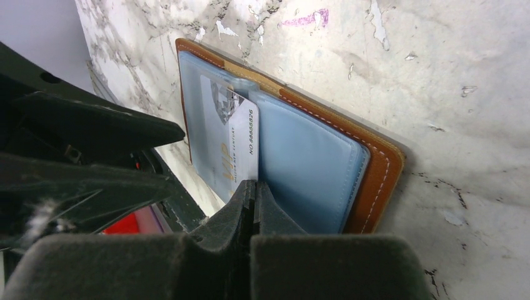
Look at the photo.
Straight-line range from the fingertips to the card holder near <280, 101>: 5.4 cm.
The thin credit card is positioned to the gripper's left.
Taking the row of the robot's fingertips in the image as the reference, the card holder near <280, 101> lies above it.
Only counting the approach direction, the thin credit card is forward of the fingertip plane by 2.5 cm.
